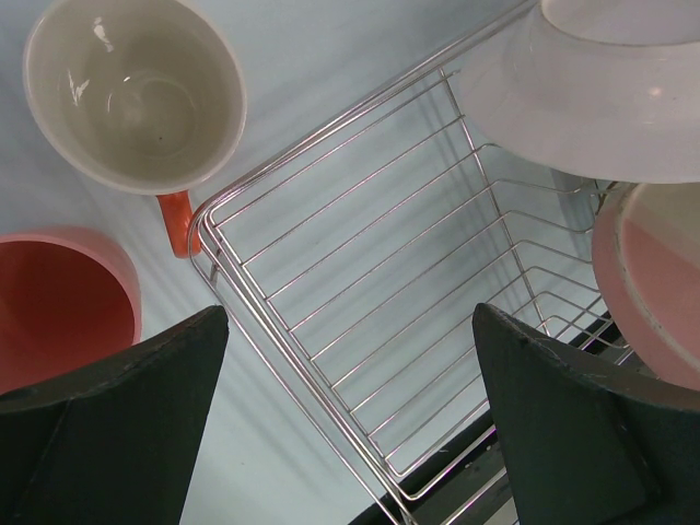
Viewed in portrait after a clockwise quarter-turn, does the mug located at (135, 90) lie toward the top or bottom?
top
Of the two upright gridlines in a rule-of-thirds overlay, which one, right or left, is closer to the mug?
left
